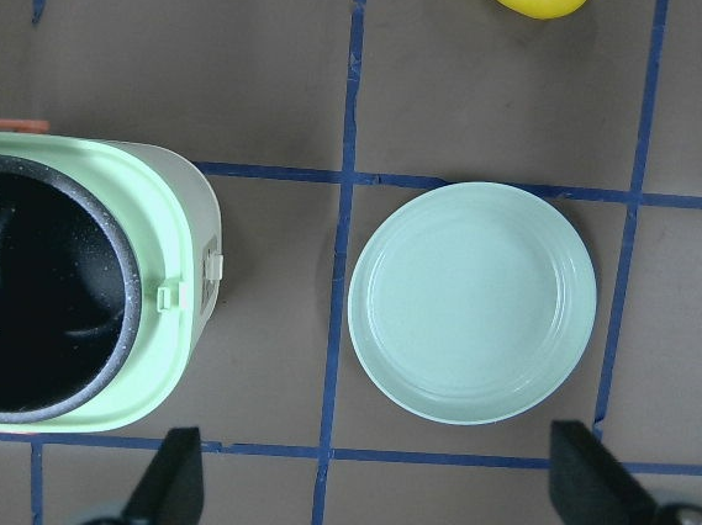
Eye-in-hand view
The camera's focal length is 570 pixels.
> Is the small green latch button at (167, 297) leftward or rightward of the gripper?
left
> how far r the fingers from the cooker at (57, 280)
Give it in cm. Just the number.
33.3
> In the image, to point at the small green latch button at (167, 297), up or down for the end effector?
up
